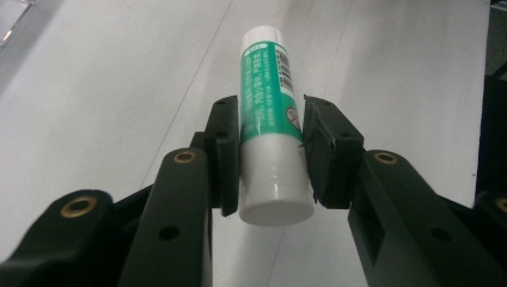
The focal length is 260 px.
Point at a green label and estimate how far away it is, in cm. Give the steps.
Pixel: (268, 104)
Edges: (242, 93), (292, 90)
Size in the image = √((292 - 242)² + (93 - 90)²) = 50 px
Real size ≈ 1.9 cm
Depth = focal length × real size / size in the image = 260 × 1.9 / 50 = 9.9 cm
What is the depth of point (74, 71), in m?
0.19
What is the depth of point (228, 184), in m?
0.08
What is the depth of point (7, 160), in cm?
16.7
